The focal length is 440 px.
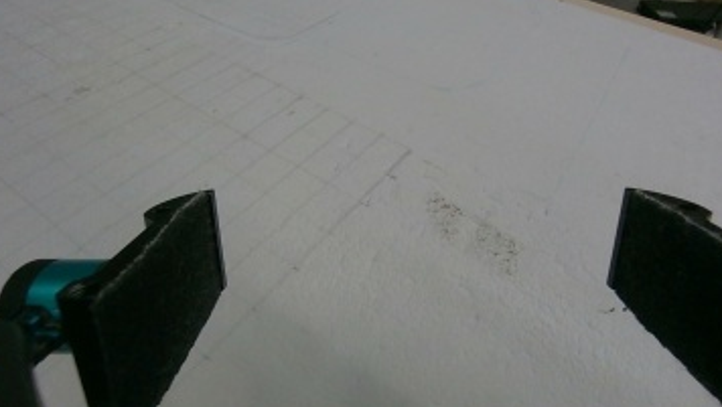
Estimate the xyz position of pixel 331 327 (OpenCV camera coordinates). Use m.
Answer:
(-0.011, 0.048, 0.172)

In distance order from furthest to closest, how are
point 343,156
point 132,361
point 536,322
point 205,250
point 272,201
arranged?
point 343,156 → point 272,201 → point 536,322 → point 205,250 → point 132,361

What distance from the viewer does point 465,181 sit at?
0.229 m

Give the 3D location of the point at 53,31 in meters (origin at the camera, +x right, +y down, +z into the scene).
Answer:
(-0.217, -0.122, 0.309)

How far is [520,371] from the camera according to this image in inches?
6.46

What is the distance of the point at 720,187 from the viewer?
23.6 centimetres

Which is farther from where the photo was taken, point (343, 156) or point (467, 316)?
point (343, 156)

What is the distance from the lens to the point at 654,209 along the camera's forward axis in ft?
0.274

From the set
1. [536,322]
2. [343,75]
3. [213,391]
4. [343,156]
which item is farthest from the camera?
[343,75]

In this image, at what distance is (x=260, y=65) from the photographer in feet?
0.958

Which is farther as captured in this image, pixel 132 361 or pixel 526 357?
pixel 526 357

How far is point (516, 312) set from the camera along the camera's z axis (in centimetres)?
18.0

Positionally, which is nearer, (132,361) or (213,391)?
(132,361)

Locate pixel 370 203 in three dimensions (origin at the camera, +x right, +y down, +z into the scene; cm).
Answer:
(0.5, 0.0, 21.6)

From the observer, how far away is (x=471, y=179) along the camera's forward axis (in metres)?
0.231

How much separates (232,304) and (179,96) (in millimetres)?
150

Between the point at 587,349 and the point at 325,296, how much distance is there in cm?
10.5

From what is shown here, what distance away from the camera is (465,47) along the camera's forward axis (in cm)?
32.2

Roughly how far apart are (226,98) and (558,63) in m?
0.233

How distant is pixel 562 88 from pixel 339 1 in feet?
0.633

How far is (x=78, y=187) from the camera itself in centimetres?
21.3

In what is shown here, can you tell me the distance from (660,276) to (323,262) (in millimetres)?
132

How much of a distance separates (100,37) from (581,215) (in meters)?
0.330
